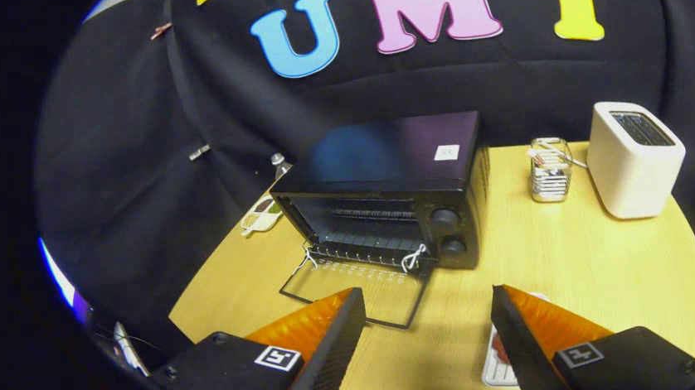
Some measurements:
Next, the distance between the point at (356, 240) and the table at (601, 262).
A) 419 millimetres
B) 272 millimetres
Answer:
A) 419 millimetres
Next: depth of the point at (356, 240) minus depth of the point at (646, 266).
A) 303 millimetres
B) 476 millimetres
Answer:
A) 303 millimetres
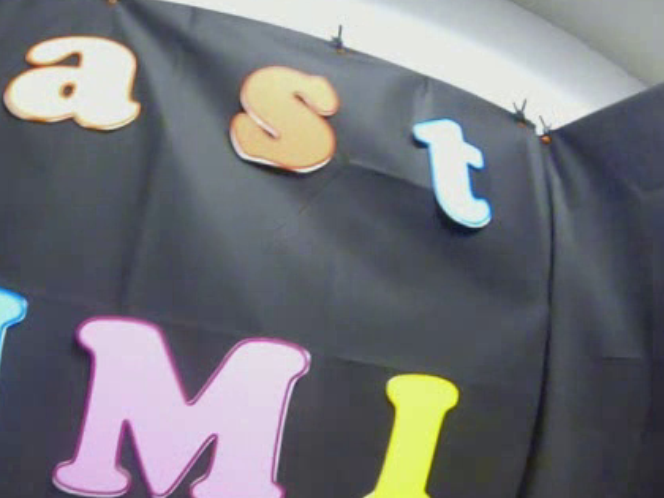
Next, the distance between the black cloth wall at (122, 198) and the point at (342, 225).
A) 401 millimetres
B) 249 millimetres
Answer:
A) 401 millimetres
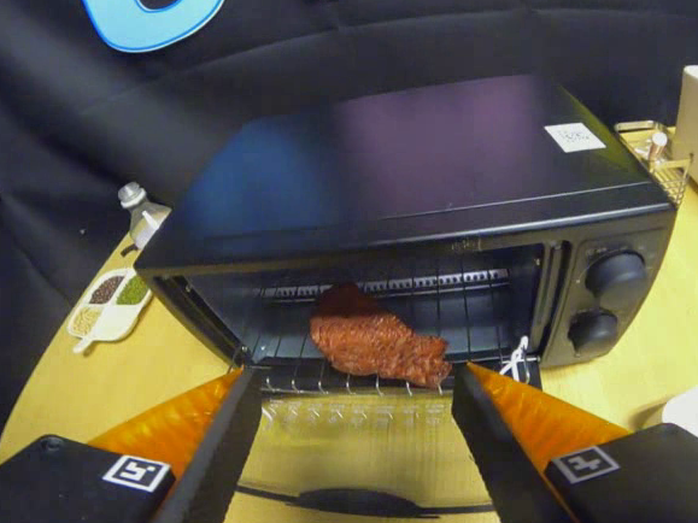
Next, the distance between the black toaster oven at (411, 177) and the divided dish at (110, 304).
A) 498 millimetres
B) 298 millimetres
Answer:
A) 498 millimetres
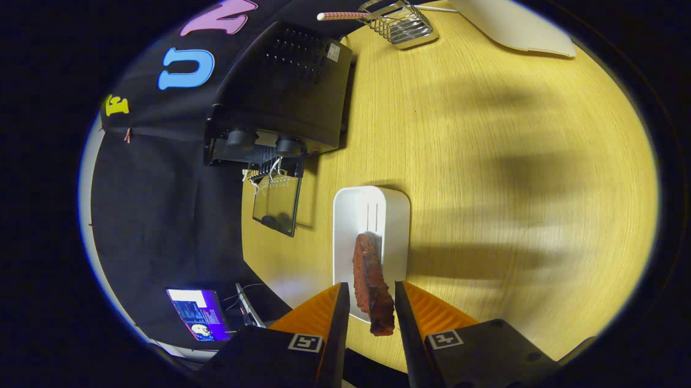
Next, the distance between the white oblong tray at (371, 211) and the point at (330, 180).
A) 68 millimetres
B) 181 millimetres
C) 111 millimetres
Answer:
C) 111 millimetres
